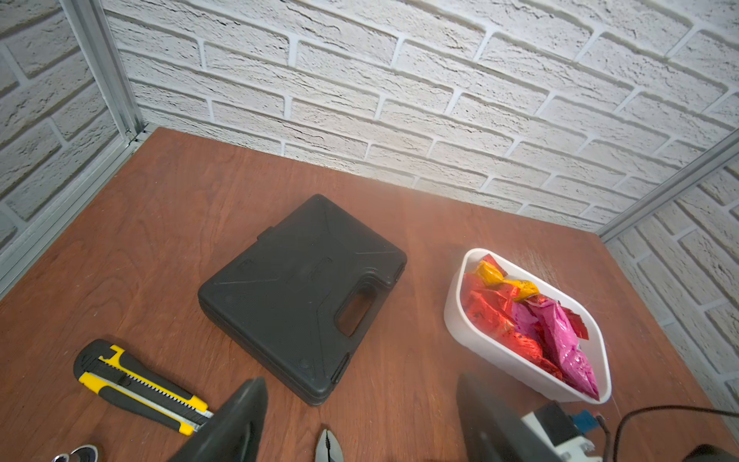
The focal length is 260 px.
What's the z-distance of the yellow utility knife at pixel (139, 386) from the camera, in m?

The yellow utility knife at pixel (139, 386) is at a depth of 0.274 m.

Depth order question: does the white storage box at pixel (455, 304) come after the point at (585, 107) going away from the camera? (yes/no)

no

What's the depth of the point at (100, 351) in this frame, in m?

In this image, the depth of the point at (100, 351) is roughly 0.279 m.

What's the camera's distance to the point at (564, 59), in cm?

From the viewpoint of this photo, the point at (564, 59) is 45.4 cm away.

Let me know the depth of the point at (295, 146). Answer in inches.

Relative to the camera, the point at (295, 146) sits at a depth of 22.8 in.

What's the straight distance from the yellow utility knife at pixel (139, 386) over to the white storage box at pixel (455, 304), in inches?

distance from the yellow utility knife at pixel (139, 386) to the white storage box at pixel (455, 304) is roughly 15.6 in

